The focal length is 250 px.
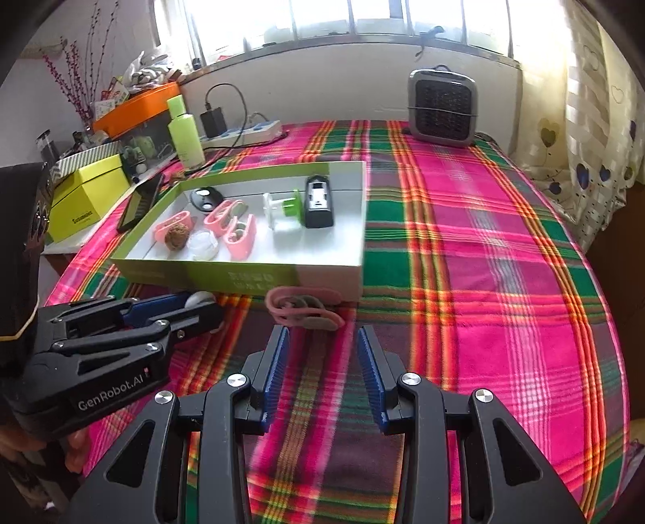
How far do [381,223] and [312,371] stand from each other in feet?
0.465

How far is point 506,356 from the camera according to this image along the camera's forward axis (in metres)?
0.118

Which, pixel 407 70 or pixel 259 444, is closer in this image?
pixel 259 444

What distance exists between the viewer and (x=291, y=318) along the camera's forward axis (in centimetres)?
15.4

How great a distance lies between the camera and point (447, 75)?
0.259 m

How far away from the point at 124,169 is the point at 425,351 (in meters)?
0.824

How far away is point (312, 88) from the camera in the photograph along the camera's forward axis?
1.647ft

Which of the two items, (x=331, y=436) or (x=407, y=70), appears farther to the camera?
(x=407, y=70)

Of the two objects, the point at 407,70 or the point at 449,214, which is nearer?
the point at 449,214

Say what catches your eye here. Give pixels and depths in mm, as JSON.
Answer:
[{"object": "box", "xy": [242, 278], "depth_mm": 163}, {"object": "pink clip", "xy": [302, 308], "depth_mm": 151}]

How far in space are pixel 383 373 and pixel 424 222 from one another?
170 mm

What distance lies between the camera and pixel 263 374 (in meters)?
0.083

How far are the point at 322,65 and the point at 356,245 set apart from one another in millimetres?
543

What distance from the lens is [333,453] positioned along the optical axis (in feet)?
0.336

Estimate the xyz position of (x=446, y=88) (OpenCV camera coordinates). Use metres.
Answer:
(0.195, -0.282, 0.270)

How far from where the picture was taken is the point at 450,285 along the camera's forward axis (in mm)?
162

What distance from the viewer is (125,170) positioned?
0.517 m

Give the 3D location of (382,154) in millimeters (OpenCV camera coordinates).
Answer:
(90, -169, 325)
